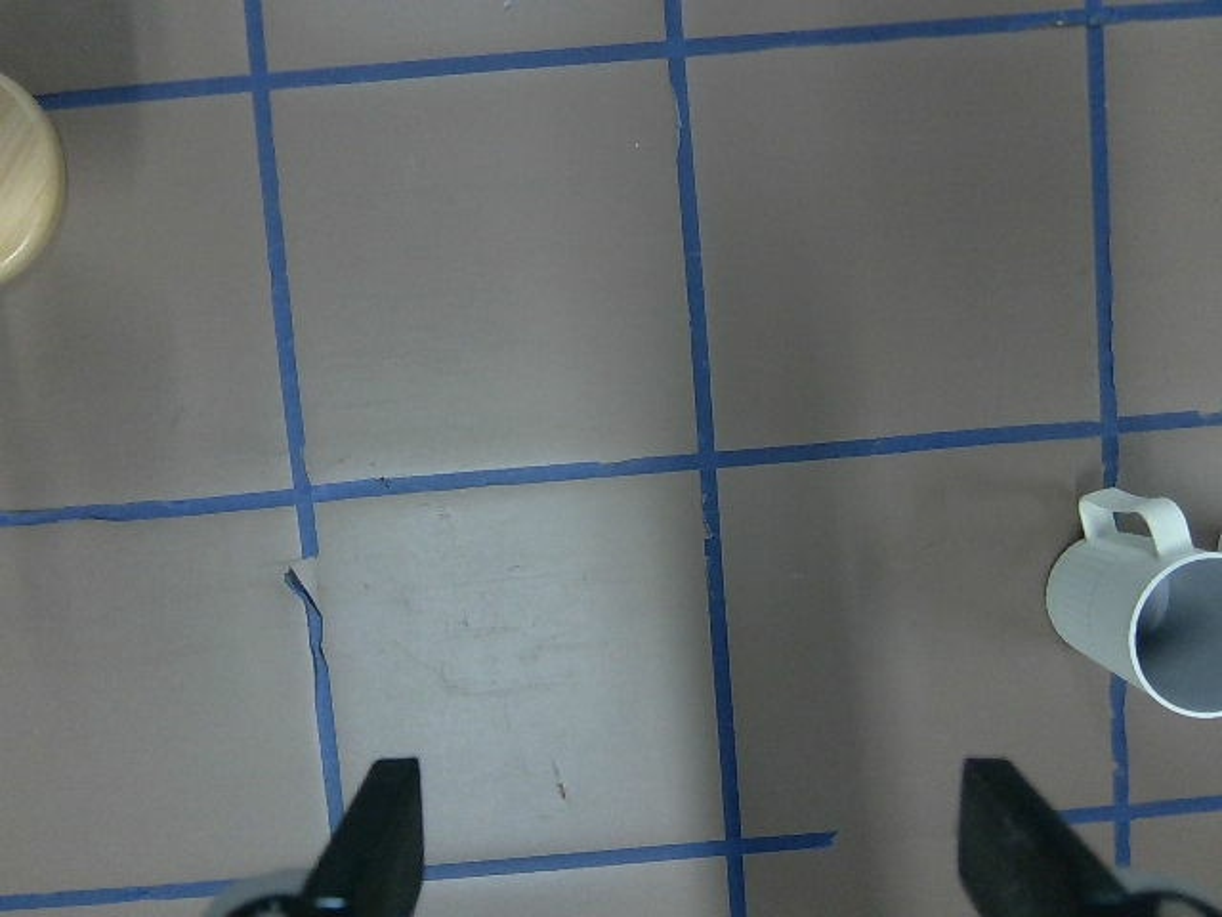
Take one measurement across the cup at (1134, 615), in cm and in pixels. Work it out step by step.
Actual span ≈ 9.9 cm
Edges: (1134, 495), (1134, 684)
Span in pixels = 684 - 495 = 189 px
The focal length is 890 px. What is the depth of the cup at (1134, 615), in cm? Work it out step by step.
Distance = focal length * actual span / span in pixels = 890 * 9.9 / 189 = 46.6 cm
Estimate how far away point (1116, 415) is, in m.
0.530
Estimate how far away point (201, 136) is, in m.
0.512
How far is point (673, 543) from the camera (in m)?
0.532
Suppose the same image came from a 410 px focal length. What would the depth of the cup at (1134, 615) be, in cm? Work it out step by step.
Distance = focal length * actual span / span in pixels = 410 * 9.9 / 189 = 21.5 cm
